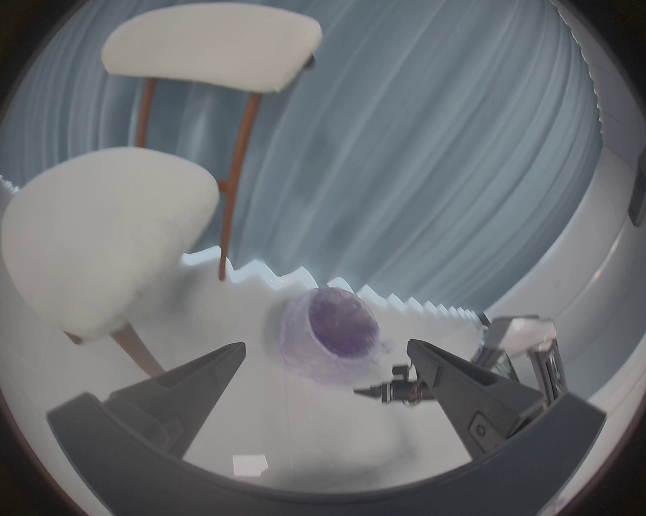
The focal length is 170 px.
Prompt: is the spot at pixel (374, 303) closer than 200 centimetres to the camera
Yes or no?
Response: yes

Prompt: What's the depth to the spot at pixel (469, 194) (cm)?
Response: That's 54.6 centimetres.

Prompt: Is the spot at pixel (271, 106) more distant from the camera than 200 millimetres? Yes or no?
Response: yes

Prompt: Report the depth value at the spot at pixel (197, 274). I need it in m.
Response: 0.637 metres from the camera.

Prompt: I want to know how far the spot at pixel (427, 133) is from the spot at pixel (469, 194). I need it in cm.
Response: Roughly 32.9 centimetres.

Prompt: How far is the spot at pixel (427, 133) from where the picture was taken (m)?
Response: Roughly 0.408 metres.

